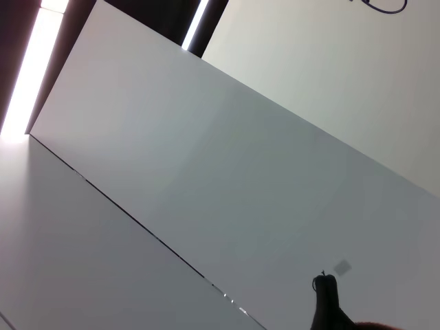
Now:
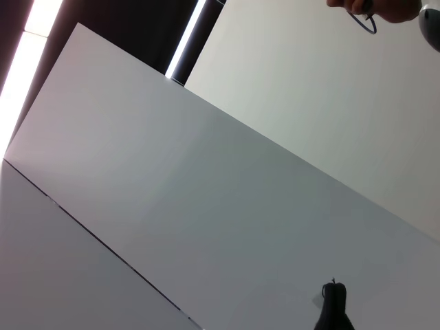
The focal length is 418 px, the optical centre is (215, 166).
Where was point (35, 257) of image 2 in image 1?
[66, 228]
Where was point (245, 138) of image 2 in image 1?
[265, 111]
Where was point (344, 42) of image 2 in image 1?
[365, 10]
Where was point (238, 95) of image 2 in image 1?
[256, 68]
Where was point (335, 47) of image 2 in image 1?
[356, 16]
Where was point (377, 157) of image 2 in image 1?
[398, 128]
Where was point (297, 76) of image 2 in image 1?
[316, 47]
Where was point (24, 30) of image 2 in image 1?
[40, 7]
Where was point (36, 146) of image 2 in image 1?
[60, 121]
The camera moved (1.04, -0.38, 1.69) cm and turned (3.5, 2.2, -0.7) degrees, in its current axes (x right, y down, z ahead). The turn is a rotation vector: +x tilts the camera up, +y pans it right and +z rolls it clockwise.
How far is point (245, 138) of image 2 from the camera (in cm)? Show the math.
Match in image 1: (265, 111)
Lens distortion: small
Without the rotation = (265, 111) rotated by (-3.5, -2.2, 0.7) degrees = (249, 137)
Shift in x = 249 − 245 = 4 px, too small to triangulate
Depth ≈ 84.4 cm
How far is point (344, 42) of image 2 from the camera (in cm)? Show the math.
Match in image 1: (365, 10)
Lens distortion: small
Without the rotation = (365, 10) rotated by (-3.5, -2.2, 0.7) degrees = (346, 42)
Shift in x = 346 − 344 = 2 px, too small to triangulate
Depth ≈ 159.5 cm
